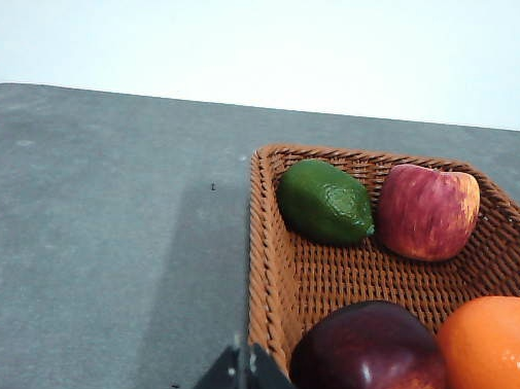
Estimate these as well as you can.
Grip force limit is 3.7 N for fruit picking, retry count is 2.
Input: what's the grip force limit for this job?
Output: 3.7 N
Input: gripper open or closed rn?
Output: It looks closed or nearly so, with the dark tips close together.
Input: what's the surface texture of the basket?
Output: It has a woven, wicker-like texture with a braided rim.
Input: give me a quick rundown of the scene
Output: A brown basket sits on the right side of a grey surface, with a pale background behind it. Inside are a green fruit, a red and yellow apple, a dark purplish-red fruit and an orange one. Dark gripper tips show at the bottom edge.
Input: How long is the lime near 324,203 please? No need to be exact. Use a full sentence.
Output: The real-world length of the lime near 324,203 comes to approximately 0.08 m.
Input: Is the lime near 324,203 more than 0.039 m in width? Reply YES or NO.
Output: YES.
